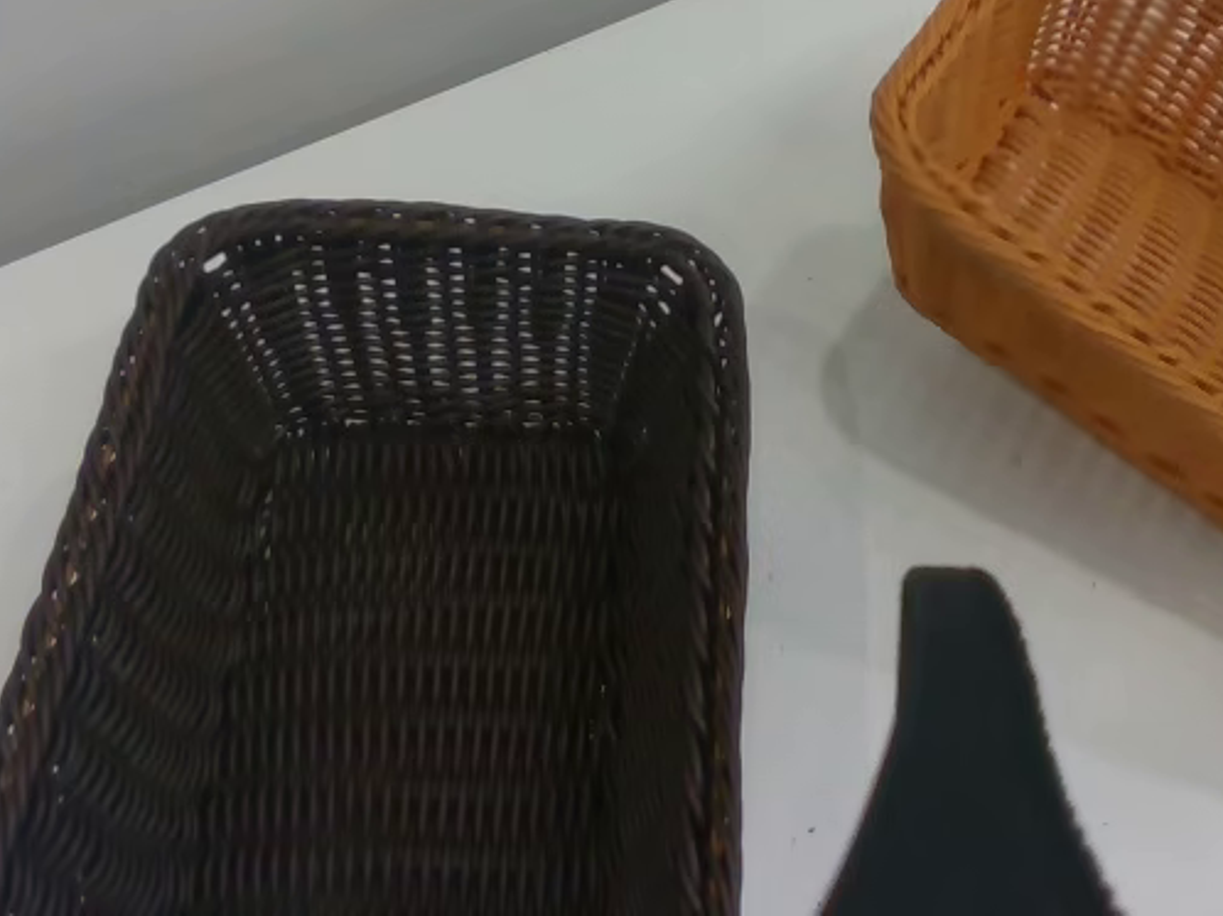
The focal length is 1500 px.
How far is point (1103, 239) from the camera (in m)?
0.654
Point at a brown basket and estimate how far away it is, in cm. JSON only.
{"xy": [386, 627], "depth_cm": 52.9}
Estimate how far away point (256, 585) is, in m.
0.526
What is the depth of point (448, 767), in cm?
49.8
